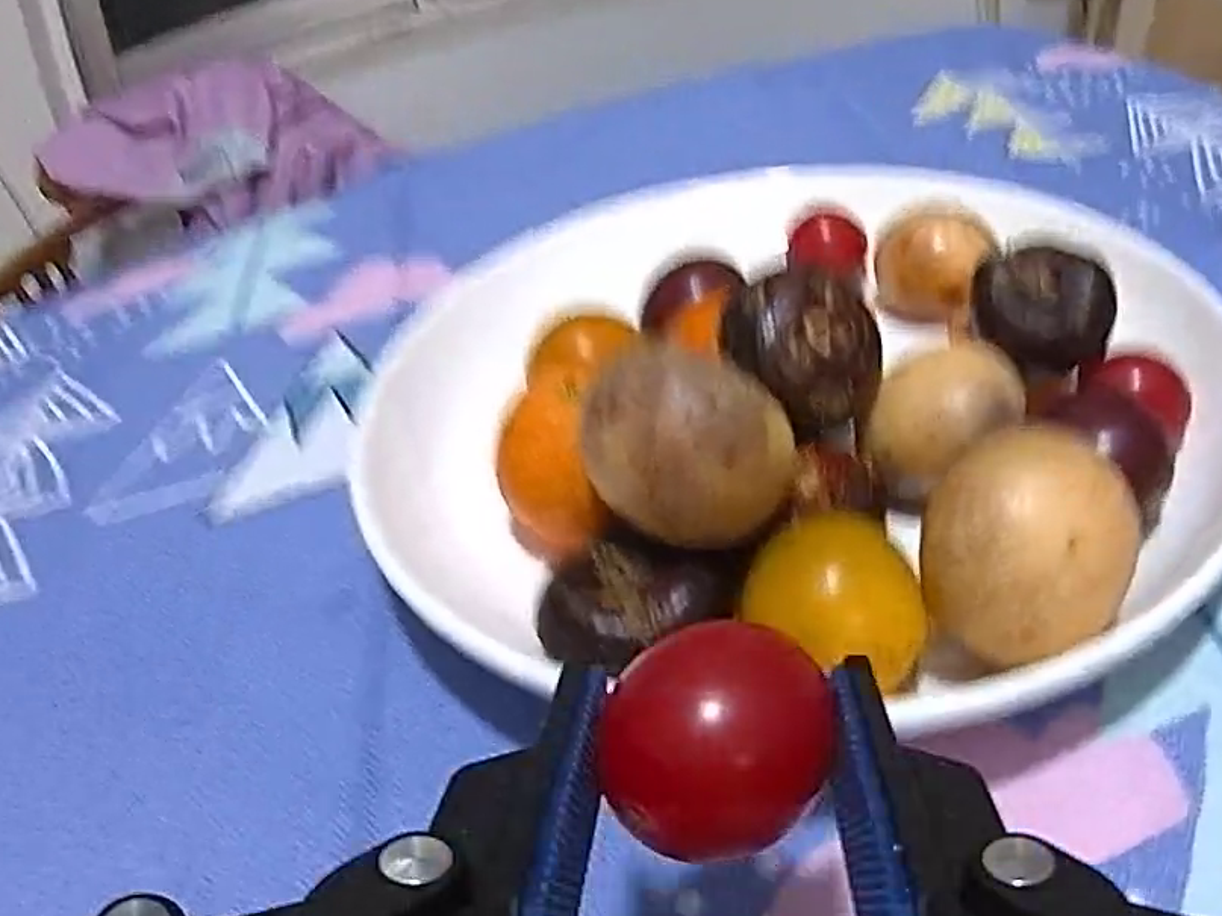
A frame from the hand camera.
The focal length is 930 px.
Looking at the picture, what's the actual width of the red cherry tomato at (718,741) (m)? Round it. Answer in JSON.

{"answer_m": 0.03}

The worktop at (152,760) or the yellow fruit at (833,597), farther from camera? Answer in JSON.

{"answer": "worktop"}

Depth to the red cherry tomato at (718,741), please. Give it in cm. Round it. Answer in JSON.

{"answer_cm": 10}

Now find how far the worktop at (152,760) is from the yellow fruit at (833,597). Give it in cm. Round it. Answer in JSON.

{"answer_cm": 18}

